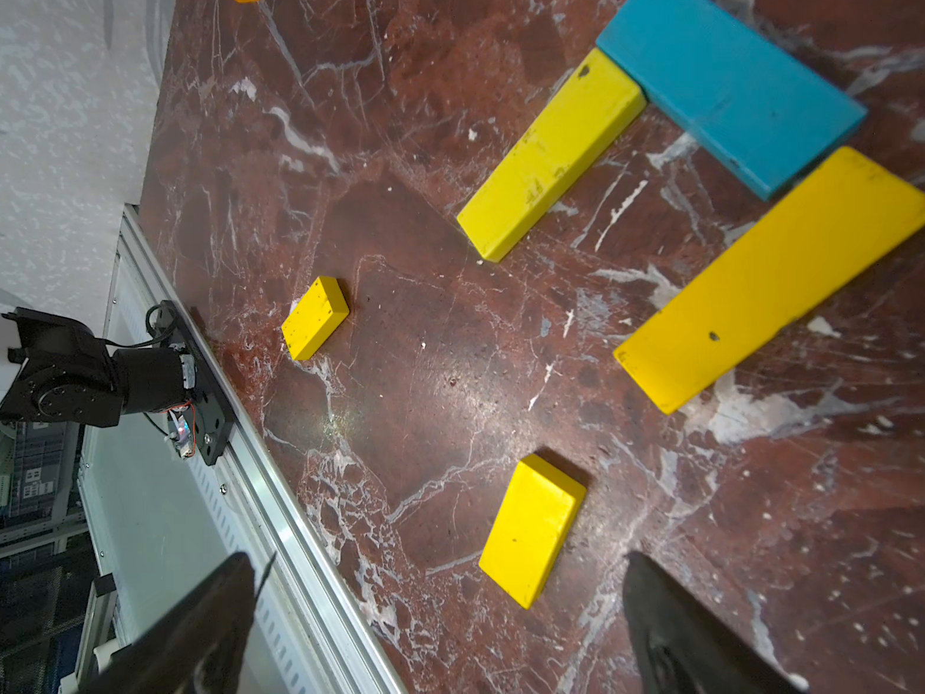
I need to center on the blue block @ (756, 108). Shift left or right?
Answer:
right
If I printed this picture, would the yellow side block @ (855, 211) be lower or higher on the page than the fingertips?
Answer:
higher
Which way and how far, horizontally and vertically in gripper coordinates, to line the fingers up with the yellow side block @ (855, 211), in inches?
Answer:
5.0 in right, 2.7 in up
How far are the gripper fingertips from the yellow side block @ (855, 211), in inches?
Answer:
6.1 in
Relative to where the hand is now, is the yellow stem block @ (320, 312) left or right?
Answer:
left
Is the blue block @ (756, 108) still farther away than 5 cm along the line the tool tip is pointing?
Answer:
yes
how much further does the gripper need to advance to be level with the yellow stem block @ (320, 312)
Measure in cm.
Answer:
19.7 cm
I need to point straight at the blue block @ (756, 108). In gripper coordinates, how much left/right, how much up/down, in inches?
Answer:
4.2 in right, 3.7 in up
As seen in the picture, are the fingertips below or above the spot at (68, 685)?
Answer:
above
